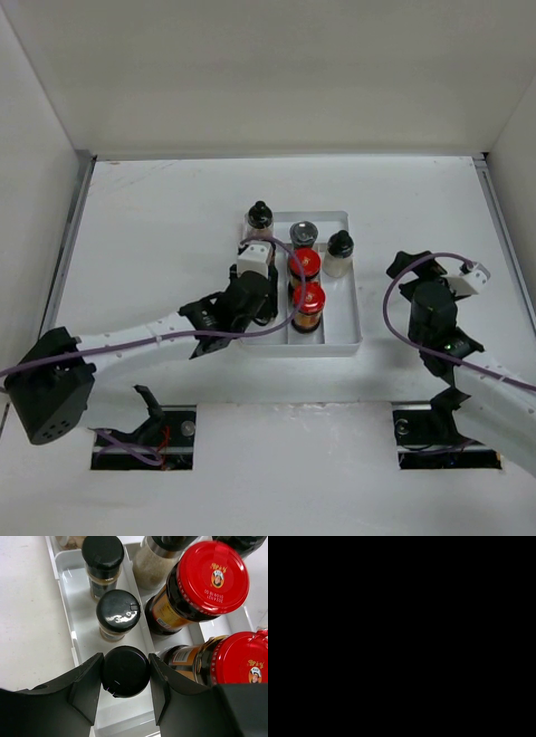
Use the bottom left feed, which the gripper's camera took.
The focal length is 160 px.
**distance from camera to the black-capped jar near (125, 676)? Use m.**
It's about 0.125 m away.

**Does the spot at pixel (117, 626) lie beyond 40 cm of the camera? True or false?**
False.

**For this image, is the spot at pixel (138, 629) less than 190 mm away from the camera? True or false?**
False.

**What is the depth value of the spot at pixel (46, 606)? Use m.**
The camera is 0.244 m from the spot at pixel (46, 606).

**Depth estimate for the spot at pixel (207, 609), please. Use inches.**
5.2 in, roughly.

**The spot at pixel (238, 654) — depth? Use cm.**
Depth: 12.7 cm.

